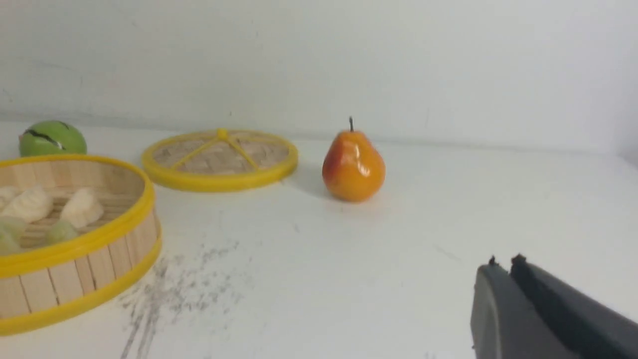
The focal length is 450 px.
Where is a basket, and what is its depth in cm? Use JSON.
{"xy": [225, 160], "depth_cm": 59.4}
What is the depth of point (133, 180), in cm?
47.7
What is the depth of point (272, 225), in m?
0.502
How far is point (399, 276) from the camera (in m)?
0.420
